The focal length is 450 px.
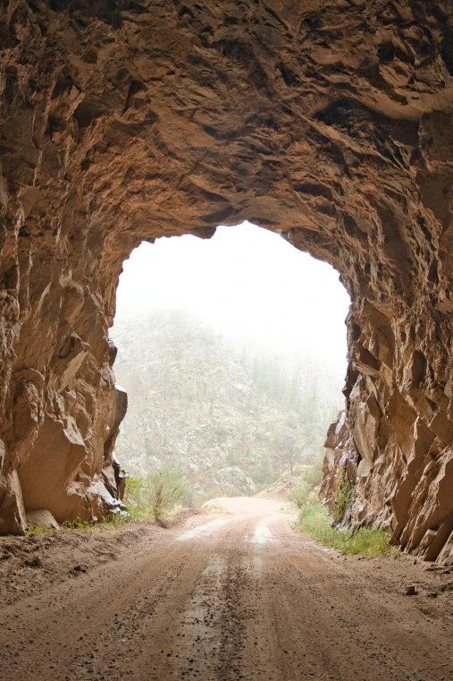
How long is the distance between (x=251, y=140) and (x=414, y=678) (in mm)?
10556

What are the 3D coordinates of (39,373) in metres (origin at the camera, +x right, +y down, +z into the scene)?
(-4.08, 0.72, 9.93)

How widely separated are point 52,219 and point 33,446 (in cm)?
496

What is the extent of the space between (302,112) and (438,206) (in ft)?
12.1

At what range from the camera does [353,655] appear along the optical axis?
3.92 meters

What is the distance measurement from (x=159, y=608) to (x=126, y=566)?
2.85m

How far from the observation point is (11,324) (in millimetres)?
7968

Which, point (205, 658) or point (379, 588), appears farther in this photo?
point (379, 588)

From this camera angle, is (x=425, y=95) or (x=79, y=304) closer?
(x=425, y=95)

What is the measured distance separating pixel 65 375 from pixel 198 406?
60967 mm

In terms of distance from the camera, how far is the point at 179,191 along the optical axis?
1286cm

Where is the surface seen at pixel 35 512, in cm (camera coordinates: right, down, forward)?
(-420, 377, 999)

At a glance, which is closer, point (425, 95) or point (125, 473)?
point (425, 95)

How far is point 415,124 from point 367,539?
9.41 m

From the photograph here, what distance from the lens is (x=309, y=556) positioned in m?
10.5

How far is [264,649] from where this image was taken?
400 cm

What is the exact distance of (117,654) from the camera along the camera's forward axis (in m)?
3.68

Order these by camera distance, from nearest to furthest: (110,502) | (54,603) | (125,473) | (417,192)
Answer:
1. (54,603)
2. (417,192)
3. (110,502)
4. (125,473)

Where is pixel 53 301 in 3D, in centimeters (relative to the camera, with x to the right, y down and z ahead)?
(-397, -90, 1041)

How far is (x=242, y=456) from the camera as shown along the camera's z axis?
6441 cm

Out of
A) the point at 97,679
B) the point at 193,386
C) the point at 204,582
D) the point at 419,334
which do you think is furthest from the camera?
the point at 193,386

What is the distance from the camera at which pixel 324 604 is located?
18.7 ft

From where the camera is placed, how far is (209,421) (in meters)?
69.4
